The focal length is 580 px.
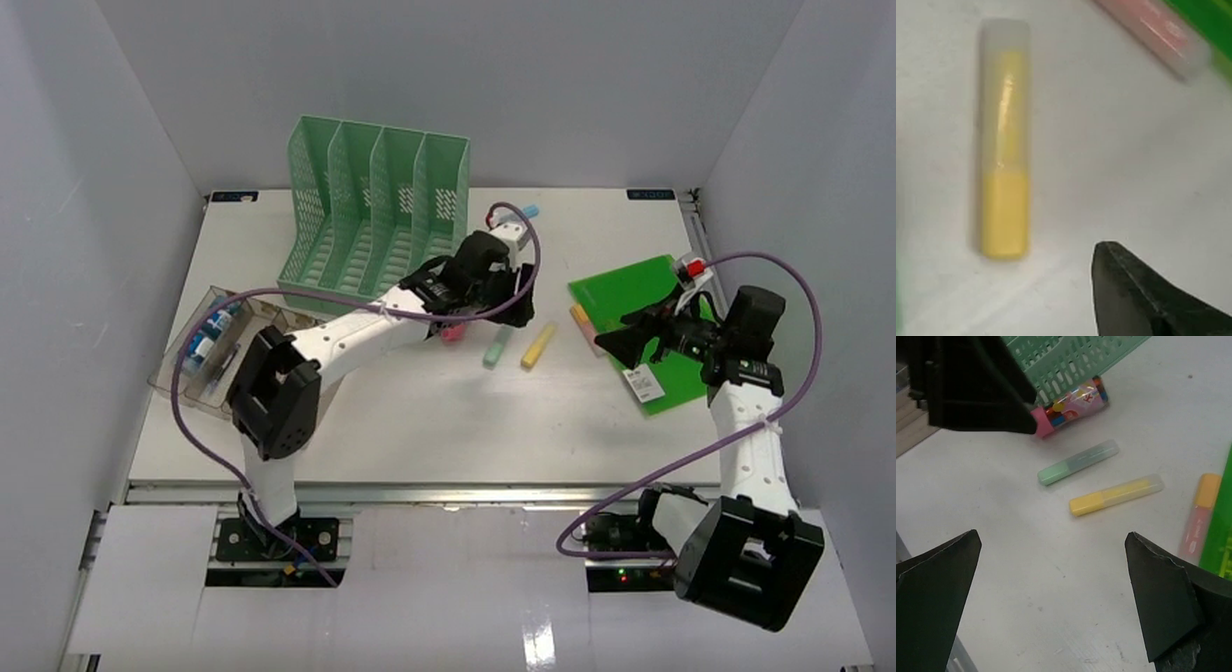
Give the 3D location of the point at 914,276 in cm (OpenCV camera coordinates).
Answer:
(-7.3, 5.3, 27.7)

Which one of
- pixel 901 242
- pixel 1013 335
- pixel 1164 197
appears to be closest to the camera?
pixel 901 242

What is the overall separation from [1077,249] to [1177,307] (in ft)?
0.696

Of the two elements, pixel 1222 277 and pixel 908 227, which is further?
pixel 1222 277

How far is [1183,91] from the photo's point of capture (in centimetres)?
33.7

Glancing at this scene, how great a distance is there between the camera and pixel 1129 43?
0.324 m

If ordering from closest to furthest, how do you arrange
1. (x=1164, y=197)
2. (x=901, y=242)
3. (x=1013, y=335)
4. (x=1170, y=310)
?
(x=1170, y=310) → (x=901, y=242) → (x=1013, y=335) → (x=1164, y=197)

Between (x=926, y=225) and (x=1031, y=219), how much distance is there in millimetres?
55

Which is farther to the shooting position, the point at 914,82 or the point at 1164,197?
the point at 1164,197

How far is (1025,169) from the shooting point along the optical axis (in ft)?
0.933

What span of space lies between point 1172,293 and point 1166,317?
0.014m

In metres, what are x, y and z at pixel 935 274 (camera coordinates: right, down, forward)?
(-0.064, 0.053, 0.281)

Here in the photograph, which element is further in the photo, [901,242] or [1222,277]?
[1222,277]

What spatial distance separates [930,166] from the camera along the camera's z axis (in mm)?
282

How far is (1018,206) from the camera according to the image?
28.0 cm

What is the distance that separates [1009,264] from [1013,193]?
41mm

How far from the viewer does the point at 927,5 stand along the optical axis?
0.283 meters

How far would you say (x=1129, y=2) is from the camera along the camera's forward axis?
1.023ft

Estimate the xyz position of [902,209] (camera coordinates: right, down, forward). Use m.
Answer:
(-0.079, 0.020, 0.276)

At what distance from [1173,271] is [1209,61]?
120 mm

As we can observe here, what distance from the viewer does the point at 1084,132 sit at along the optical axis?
0.313m

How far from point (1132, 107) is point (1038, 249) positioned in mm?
93

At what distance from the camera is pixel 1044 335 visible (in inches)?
11.92
